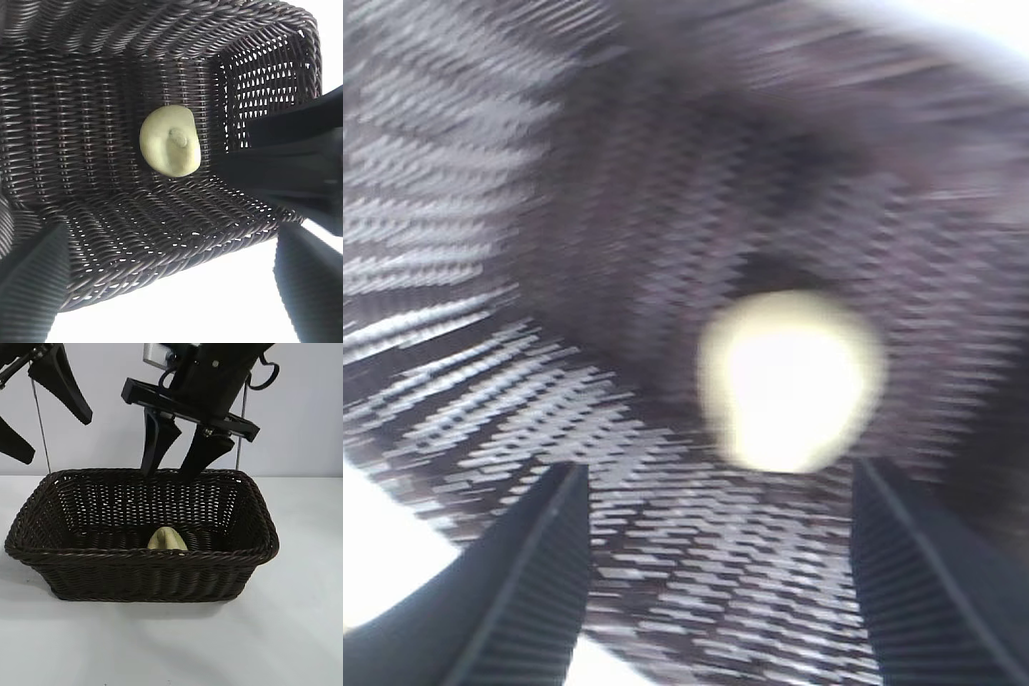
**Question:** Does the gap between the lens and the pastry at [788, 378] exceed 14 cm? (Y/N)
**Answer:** Y

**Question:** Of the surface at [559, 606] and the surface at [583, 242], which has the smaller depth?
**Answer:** the surface at [559, 606]

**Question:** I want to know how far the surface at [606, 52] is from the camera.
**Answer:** 26 cm

